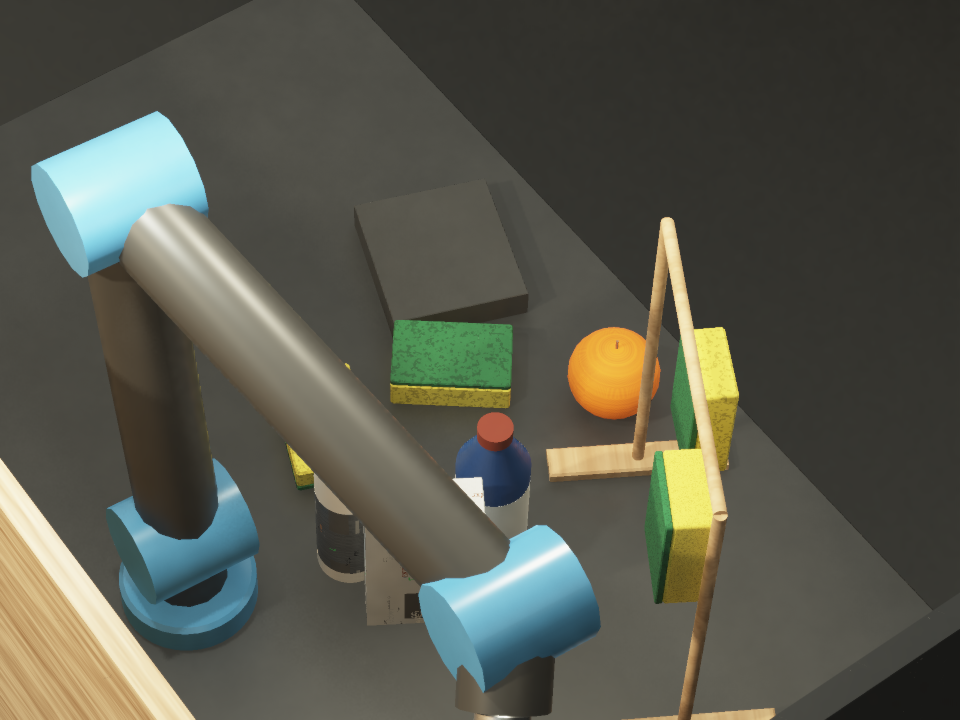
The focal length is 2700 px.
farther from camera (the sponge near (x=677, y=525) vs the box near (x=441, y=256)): box
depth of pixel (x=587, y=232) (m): 3.5
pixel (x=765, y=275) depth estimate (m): 3.5
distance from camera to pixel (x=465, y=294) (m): 2.5
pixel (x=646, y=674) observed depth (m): 2.3
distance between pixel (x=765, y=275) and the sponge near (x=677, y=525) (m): 1.6
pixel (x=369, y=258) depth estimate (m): 2.5
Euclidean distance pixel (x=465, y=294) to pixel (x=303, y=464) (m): 0.2
